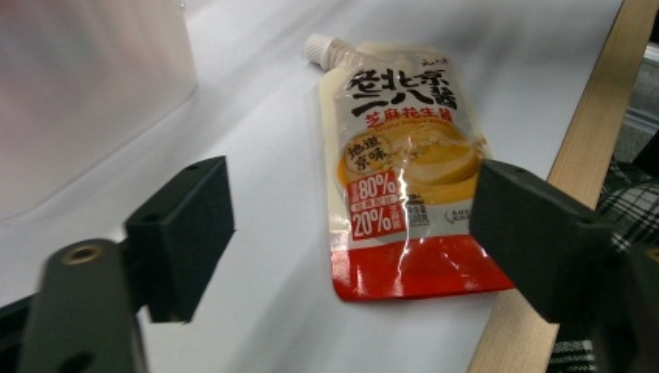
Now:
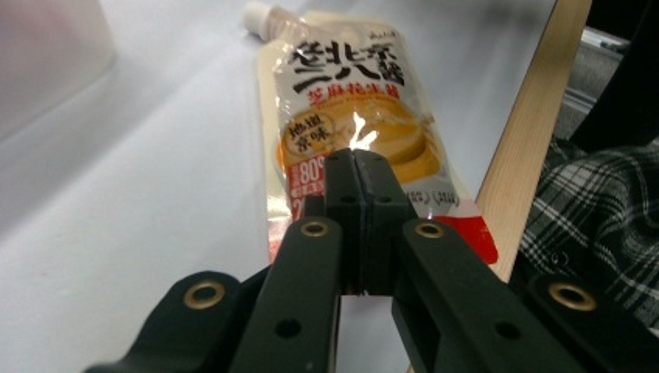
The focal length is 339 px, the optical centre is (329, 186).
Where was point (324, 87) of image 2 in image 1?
[380, 111]
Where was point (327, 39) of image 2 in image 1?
[382, 67]
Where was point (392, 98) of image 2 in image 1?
[445, 121]
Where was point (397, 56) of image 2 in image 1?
[449, 81]
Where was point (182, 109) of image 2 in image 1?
[252, 131]
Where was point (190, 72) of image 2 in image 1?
[259, 97]
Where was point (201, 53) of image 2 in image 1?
[268, 81]
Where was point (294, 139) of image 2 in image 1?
[353, 158]
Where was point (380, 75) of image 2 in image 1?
[433, 99]
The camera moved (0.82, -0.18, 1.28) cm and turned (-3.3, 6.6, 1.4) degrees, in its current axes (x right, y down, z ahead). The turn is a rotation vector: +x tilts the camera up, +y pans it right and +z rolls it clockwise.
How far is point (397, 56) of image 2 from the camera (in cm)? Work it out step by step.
Same point in image 1: (449, 81)
Lens distortion: small
Corrected for the turn = (449, 81) rotated by (3.3, -6.6, -1.4) degrees = (406, 61)
Shift in x = 406 − 397 = 9 px, too small to triangulate
Estimated depth ≈ 18.5 cm
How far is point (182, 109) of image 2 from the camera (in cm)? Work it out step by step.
Same point in image 1: (252, 131)
Lens distortion: small
Corrected for the turn = (252, 131) rotated by (3.3, -6.6, -1.4) degrees = (207, 111)
Shift in x = 207 − 182 = 25 px
Pixels from centre = 207 − 329 = -122 px
Depth = (focal length × move right − pixels from centre × move ahead) ÷ shift = (339 × 0.82 − (-122) × 1.28) ÷ 25 = (277.98 − (-156.16)) ÷ 25 = 434.14 ÷ 25 = 17.4 cm
